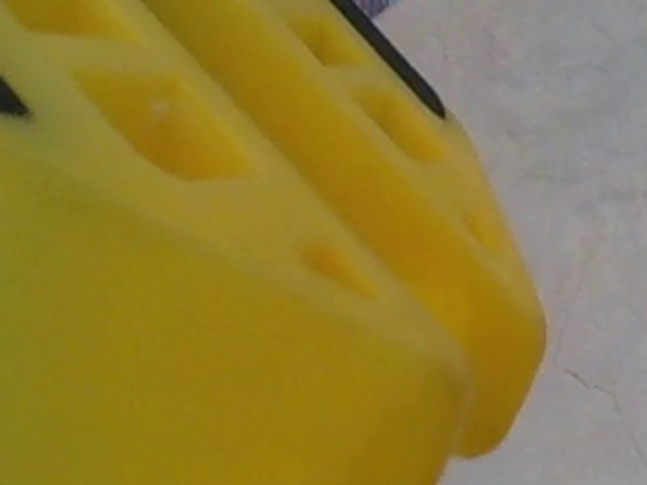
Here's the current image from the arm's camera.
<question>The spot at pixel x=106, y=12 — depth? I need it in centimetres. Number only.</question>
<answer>6.9</answer>
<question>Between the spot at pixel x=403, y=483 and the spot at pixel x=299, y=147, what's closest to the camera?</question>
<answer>spot at pixel x=403, y=483</answer>
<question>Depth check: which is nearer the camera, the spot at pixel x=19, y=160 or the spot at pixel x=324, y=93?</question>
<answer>spot at pixel x=19, y=160</answer>
